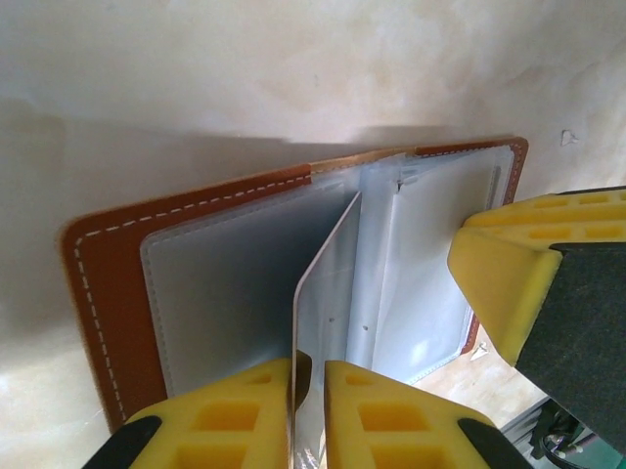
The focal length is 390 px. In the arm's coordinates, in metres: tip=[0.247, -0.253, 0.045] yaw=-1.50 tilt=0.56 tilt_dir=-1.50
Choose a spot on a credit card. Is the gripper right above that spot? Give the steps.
Credit card: at (323, 283)
Where the gripper would land: (263, 321)
Offset right in the picture ≈ 0.020 m
Offset up in the picture ≈ 0.008 m
Picture right, in the arm's axes = (cos(yaw), sin(yaw)) = (cos(-1.50), sin(-1.50)) = (0.071, -0.997)
Picture up, in the arm's axes = (-sin(yaw), cos(yaw)) = (0.997, 0.071)
Move = offset right · picture right + offset up · picture up = 0.020 · (0.071, -0.997) + 0.008 · (0.997, 0.071) = (0.009, -0.019) m
Target = tip + move = (0.247, -0.253) + (0.009, -0.019) = (0.256, -0.272) m
Length of the move = √(0.009² + (-0.019)²) = 0.021 m
Lined up (within 0.02 m)? 0.021 ≥ 0.02, so no
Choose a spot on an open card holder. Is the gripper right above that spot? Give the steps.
Open card holder: at (109, 283)
Where the gripper would land: (263, 321)
Offset right in the picture ≈ -0.036 m
Offset up in the picture ≈ 0.024 m
Picture right, in the arm's axes = (cos(yaw), sin(yaw)) = (cos(-1.50), sin(-1.50)) = (0.071, -0.997)
Picture up, in the arm's axes = (-sin(yaw), cos(yaw)) = (0.997, 0.071)
Move = offset right · picture right + offset up · picture up = -0.036 · (0.071, -0.997) + 0.024 · (0.997, 0.071) = (0.021, 0.038) m
Target = tip + move = (0.247, -0.253) + (0.021, 0.038) = (0.268, -0.215) m
Length of the move = √(0.021² + 0.038²) = 0.043 m
Lined up (within 0.02 m)? 0.043 ≥ 0.02, so no
